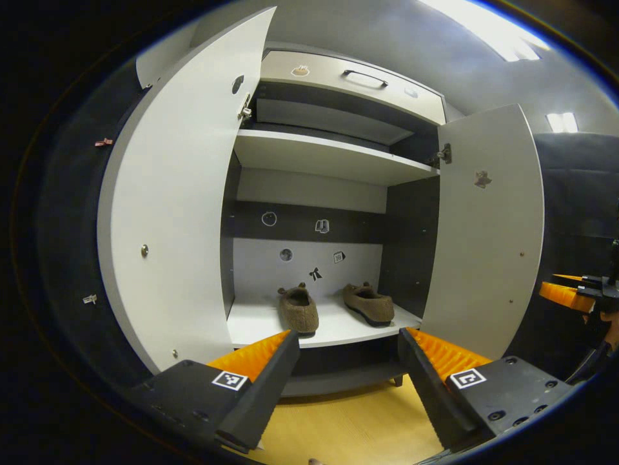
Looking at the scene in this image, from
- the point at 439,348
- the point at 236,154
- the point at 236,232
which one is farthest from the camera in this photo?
the point at 236,232

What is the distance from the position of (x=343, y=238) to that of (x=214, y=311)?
1.596ft

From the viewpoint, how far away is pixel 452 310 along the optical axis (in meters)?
0.338

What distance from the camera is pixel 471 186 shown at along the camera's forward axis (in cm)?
32.1

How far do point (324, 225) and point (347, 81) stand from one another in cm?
48.1

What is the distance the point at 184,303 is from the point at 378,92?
591mm

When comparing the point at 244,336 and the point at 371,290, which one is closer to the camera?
the point at 244,336

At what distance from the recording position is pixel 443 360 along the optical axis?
0.243 ft

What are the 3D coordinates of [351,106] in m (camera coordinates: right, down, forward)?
(0.092, -0.376, 0.441)

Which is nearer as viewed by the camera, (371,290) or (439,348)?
(439,348)

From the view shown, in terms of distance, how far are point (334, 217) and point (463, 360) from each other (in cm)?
60.5

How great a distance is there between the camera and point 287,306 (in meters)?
0.442

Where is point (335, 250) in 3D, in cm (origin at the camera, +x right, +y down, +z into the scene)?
(8.4, 6.8, 66.3)

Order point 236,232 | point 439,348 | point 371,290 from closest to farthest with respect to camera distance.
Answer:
point 439,348 < point 371,290 < point 236,232

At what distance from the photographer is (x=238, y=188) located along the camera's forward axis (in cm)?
59.4

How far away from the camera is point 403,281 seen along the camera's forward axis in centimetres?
55.3

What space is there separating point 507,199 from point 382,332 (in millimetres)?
425

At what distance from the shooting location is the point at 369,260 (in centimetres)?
68.6

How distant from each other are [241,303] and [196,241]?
0.398 metres

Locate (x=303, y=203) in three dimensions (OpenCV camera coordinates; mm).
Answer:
(-21, -101, 638)

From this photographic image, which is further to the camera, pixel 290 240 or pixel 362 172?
pixel 290 240

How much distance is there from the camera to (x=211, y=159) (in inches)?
9.19

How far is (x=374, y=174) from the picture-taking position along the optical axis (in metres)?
0.547
